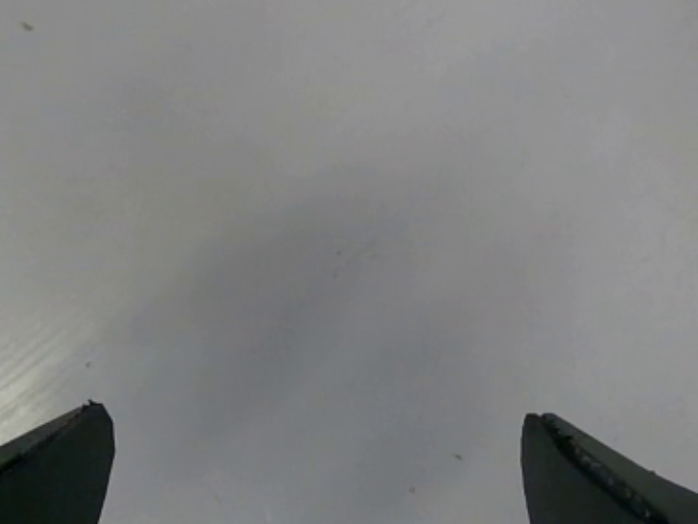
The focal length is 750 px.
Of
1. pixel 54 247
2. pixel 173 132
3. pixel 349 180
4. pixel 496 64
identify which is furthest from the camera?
pixel 496 64

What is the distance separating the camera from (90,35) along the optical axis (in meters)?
0.334

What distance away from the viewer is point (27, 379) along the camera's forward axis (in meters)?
0.308

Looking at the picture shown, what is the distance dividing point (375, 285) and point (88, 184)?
0.137 meters

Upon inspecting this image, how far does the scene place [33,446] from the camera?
0.377ft

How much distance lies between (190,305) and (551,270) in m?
0.184

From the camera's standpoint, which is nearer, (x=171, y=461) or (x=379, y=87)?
(x=171, y=461)

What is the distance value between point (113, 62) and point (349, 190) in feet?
0.389

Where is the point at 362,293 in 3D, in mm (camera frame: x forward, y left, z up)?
(357, -6, -15)

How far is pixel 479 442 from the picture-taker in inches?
14.39

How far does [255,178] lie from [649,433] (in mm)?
247

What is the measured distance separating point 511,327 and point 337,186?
11.3 centimetres

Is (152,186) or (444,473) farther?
(444,473)

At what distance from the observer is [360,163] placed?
1.194ft

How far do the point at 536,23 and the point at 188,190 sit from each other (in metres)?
0.203

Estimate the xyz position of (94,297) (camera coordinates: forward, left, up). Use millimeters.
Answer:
(320, 109, -15)

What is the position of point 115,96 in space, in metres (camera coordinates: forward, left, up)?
(0.333, 0.102, 0.072)

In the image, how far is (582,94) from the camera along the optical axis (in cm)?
40.6

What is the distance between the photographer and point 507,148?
38.9 cm

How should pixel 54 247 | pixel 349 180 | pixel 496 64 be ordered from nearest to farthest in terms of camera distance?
pixel 54 247 → pixel 349 180 → pixel 496 64

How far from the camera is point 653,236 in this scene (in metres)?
0.410

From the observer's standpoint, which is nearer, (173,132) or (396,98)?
(173,132)

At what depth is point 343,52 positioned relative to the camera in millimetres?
368
